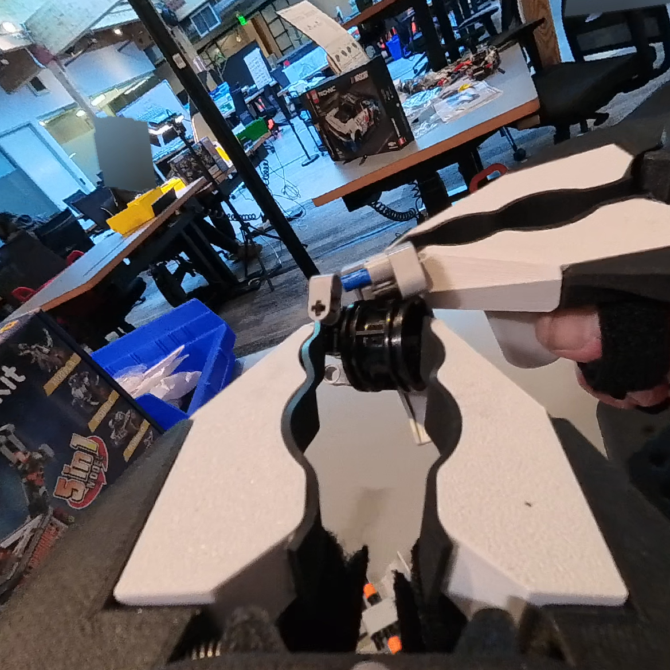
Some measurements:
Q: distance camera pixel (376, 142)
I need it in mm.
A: Approx. 1638 mm.
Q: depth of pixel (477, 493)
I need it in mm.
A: Approx. 73 mm.
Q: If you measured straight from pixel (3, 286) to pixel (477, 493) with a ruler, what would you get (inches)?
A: Approx. 131.0 in.
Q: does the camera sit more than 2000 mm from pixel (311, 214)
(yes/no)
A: Yes.
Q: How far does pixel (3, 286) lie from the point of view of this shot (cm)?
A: Approx. 281.5 cm.
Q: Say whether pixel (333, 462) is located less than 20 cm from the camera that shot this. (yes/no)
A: No.
